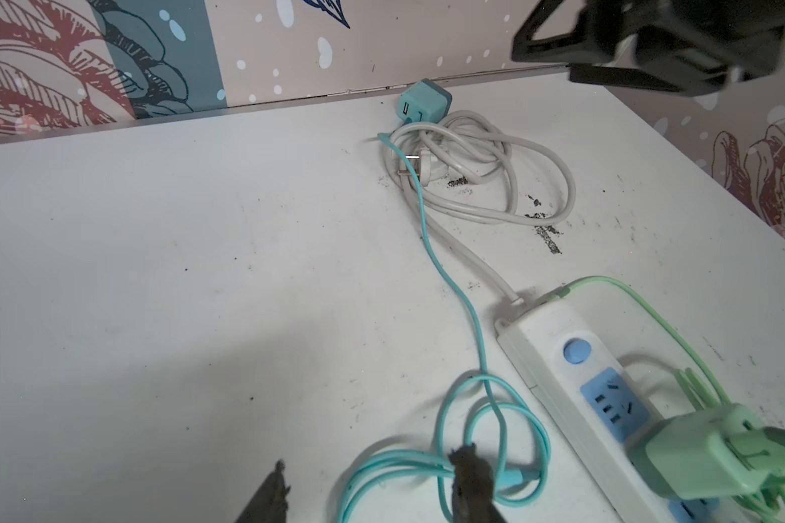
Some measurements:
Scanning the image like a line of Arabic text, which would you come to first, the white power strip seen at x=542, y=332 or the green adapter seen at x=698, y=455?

The green adapter.

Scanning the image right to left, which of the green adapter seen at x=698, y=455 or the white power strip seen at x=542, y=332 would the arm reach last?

The white power strip.

